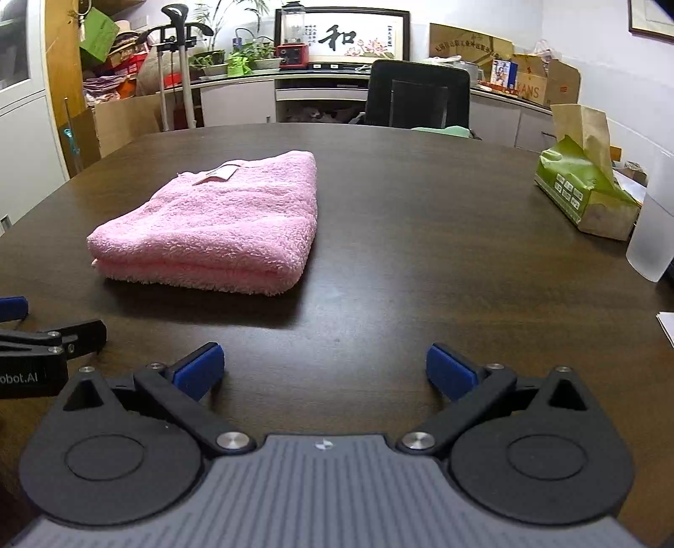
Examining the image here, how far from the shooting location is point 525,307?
7.16 inches

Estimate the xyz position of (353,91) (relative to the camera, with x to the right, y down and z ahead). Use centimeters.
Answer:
(12.1, -90.8, 135.6)

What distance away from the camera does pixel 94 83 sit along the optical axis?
49.02 inches

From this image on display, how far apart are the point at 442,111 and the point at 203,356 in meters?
1.379

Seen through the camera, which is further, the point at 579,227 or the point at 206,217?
the point at 579,227

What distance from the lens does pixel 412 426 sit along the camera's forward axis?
12.5 cm

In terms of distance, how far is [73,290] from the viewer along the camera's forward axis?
0.188m

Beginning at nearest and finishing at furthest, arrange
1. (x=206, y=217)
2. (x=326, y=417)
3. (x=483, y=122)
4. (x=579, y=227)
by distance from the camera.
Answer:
(x=326, y=417) → (x=206, y=217) → (x=579, y=227) → (x=483, y=122)

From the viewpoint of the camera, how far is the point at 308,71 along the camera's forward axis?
53.67 inches

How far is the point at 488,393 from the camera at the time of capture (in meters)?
0.072

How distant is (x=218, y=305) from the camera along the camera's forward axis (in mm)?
182

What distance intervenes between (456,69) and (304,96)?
2.446 feet

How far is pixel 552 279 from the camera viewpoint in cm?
20.5

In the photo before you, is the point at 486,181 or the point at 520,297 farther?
the point at 486,181

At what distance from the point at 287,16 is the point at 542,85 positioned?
149.0cm

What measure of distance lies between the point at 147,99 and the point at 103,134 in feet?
1.279

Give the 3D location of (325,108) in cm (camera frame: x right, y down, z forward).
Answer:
(-1.9, -90.8, 154.4)

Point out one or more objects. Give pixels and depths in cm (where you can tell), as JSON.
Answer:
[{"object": "frosted cup", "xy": [653, 228]}, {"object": "green tissue box", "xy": [586, 198], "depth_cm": 24.7}]
